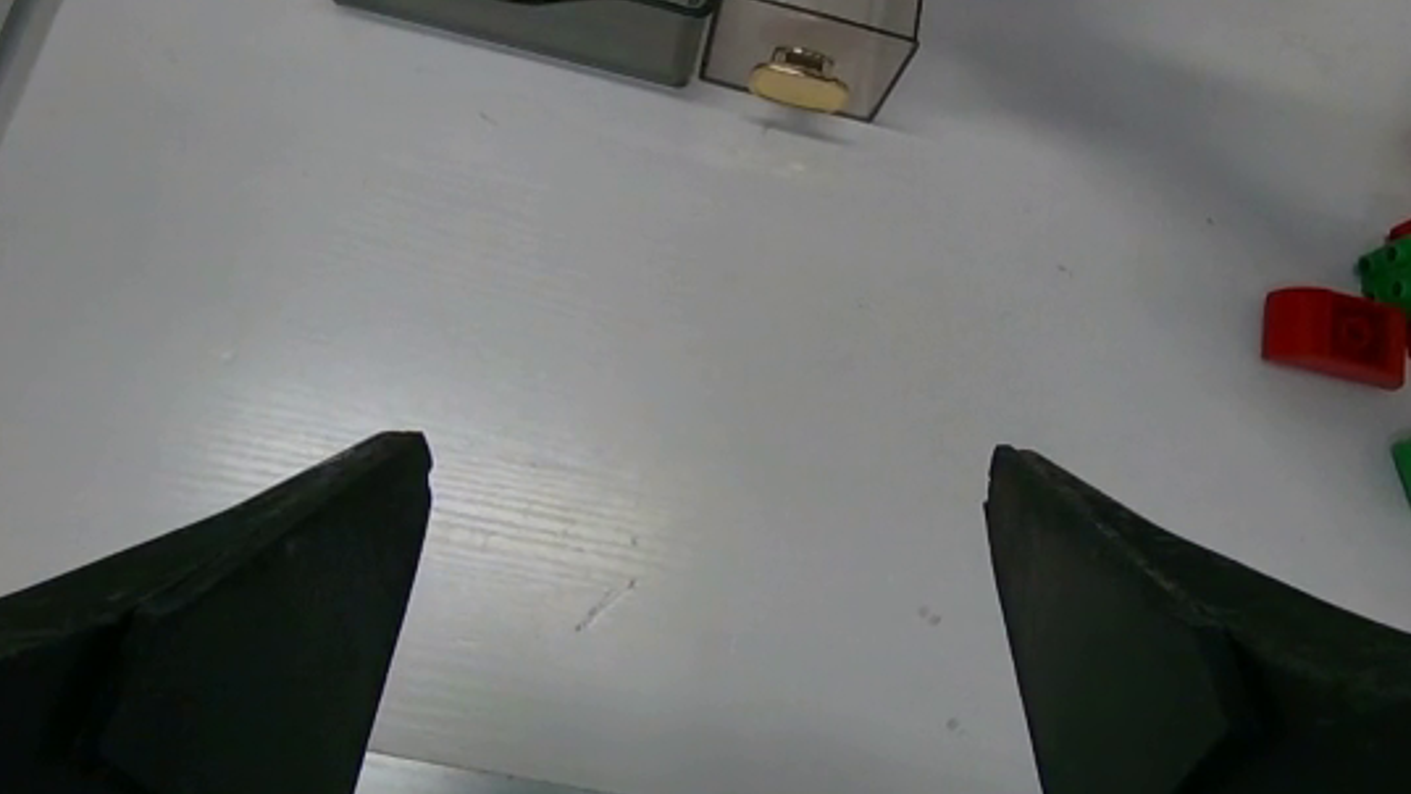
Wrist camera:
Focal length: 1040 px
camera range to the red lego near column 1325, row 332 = 43.2 cm
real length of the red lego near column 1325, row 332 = 5.8 cm
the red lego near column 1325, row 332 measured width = 3.6 cm
